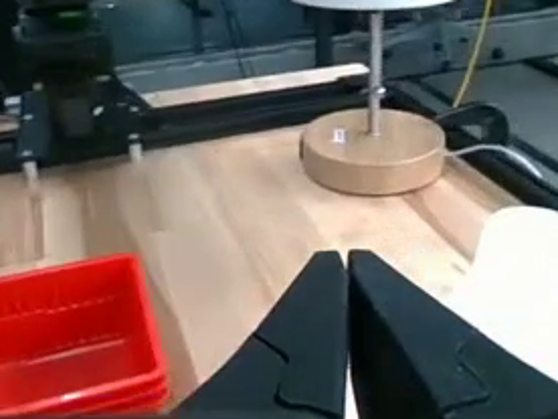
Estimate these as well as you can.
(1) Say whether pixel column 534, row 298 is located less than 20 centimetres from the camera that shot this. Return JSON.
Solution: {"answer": false}
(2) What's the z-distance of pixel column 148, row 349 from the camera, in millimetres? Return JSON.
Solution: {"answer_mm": 339}
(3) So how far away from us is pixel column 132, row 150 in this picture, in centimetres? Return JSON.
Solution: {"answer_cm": 69.2}
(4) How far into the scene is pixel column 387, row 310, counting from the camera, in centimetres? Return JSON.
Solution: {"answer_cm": 8.2}
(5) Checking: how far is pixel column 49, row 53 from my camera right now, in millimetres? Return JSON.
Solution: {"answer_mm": 628}
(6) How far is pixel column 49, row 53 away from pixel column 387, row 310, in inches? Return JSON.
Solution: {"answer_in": 24.3}
